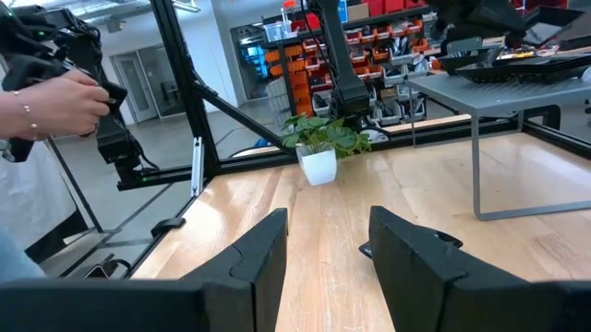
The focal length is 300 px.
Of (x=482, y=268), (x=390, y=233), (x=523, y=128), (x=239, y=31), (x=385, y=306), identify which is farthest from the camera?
(x=239, y=31)

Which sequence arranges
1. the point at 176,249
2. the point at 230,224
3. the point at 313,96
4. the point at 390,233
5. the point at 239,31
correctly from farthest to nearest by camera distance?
the point at 239,31 → the point at 313,96 → the point at 230,224 → the point at 176,249 → the point at 390,233

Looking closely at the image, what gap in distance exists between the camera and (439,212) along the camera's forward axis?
42.0cm

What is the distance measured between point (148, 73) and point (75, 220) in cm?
271.7

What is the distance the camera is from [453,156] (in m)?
0.584

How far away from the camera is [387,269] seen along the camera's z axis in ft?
0.289

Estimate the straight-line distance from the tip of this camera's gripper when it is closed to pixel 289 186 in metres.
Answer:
0.493

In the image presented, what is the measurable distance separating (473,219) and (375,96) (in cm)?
190.8

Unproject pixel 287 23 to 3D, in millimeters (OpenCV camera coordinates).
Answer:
(-77, -1205, 2490)

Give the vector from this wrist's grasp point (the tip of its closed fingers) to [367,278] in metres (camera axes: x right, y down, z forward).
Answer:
(0.067, 0.104, 0.220)

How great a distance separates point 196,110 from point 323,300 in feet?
1.728

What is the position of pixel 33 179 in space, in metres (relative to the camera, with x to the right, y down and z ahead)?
(-1.776, 0.076, 2.007)

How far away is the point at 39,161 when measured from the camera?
6.767 ft

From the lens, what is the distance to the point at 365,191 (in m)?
0.522

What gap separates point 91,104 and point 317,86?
220.2cm

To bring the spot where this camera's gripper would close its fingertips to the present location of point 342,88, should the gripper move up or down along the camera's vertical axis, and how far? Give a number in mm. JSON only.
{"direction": "up", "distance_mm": 193}

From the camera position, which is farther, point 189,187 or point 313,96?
point 313,96

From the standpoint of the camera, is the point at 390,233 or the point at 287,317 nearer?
the point at 390,233

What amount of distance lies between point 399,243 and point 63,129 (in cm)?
43.7

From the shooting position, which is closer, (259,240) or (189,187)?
(259,240)

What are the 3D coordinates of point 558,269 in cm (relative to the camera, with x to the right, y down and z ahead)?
(25.4, 9.9, 29.0)

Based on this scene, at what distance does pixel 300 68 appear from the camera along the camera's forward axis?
247.4cm

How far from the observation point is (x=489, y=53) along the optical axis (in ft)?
1.640

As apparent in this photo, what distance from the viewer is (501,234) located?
352 millimetres

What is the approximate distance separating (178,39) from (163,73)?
13.832ft

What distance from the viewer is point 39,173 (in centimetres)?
205.2

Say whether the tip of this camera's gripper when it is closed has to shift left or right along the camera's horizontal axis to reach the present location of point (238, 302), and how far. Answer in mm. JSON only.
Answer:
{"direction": "left", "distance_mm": 20}
